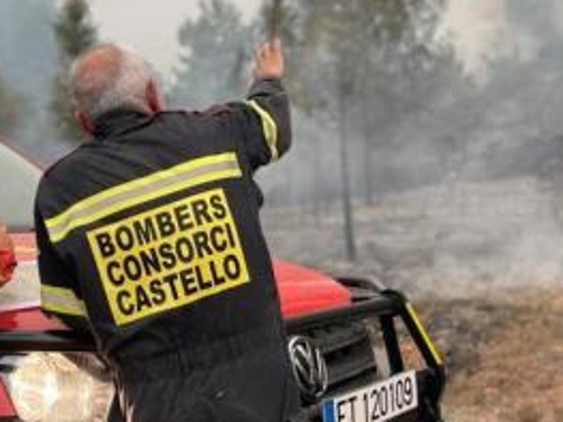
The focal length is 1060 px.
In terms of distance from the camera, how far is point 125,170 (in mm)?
2299

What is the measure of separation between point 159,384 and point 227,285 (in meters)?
0.26

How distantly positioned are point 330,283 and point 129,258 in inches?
42.4

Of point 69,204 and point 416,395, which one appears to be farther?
point 416,395

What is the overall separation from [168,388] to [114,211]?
1.31ft

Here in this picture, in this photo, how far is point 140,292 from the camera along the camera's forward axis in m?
2.26

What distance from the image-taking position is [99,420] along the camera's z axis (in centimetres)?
244

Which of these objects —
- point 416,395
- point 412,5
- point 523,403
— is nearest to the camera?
point 416,395

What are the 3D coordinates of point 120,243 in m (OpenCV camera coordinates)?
(-0.35, 0.07, 2.27)

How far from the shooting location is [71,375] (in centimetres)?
246

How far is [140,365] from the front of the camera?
2265mm

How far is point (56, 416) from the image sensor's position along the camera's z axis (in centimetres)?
240

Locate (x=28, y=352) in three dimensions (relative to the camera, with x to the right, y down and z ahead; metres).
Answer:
(-0.59, 0.33, 2.43)

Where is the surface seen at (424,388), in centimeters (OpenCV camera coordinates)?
(43, 54, 327)

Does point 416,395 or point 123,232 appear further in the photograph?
point 416,395

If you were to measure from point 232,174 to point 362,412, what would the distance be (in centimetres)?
83

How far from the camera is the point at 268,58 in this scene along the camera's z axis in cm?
295

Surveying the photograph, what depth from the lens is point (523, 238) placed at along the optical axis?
62.0 feet

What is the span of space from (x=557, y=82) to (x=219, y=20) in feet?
163

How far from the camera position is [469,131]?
34400 millimetres

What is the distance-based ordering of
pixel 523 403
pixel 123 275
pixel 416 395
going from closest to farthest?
pixel 123 275, pixel 416 395, pixel 523 403

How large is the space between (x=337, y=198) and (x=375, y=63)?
18078 millimetres
